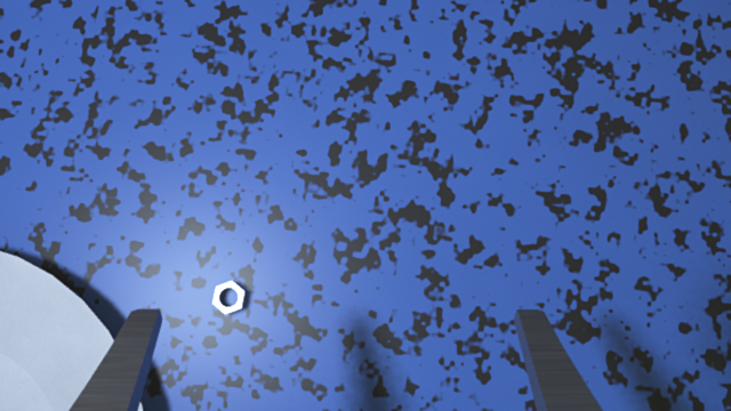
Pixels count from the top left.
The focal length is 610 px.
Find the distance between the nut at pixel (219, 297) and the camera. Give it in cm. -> 26.9 cm
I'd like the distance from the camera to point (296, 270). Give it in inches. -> 10.8 in
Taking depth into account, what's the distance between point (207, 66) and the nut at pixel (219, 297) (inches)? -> 4.3 in
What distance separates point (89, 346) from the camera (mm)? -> 254 mm
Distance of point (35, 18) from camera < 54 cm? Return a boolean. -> True
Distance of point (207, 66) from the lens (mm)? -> 292 mm
